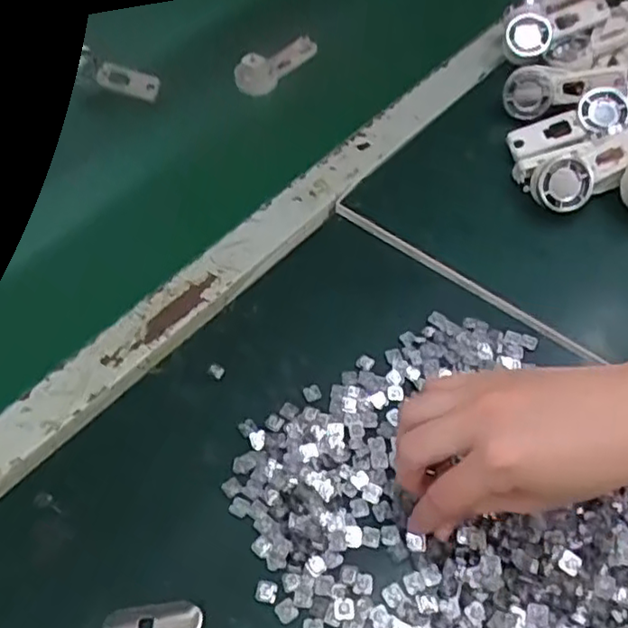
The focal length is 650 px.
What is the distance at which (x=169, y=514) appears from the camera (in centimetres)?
36.8

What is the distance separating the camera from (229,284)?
1.526 ft

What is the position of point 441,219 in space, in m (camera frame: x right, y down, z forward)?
(0.099, -0.073, 0.502)

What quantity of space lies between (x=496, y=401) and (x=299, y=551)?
14.0 centimetres

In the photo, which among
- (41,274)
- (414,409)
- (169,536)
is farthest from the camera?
(41,274)

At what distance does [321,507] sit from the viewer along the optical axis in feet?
1.196

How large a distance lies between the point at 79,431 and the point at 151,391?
5.0 centimetres

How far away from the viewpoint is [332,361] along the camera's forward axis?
42.6cm

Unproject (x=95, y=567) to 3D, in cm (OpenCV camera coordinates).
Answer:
(-12.0, 13.9, 35.3)

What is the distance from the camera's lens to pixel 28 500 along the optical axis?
1.251 ft

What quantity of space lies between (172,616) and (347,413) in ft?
0.488

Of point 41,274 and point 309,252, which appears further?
point 41,274

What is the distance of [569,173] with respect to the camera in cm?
46.5

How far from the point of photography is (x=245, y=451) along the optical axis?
0.391 meters

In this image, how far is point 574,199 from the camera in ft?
1.535

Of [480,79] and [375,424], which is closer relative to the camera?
[375,424]

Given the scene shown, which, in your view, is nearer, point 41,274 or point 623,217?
point 623,217

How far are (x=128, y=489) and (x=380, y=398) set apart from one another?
0.160 m

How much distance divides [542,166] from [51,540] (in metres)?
0.408

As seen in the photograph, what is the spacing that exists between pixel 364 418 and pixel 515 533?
0.350ft

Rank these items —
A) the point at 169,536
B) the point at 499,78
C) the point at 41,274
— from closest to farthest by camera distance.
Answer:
the point at 169,536 → the point at 499,78 → the point at 41,274

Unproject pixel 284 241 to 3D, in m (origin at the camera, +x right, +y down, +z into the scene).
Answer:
(-0.022, -0.055, 0.488)

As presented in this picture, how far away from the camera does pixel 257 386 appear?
0.421 meters
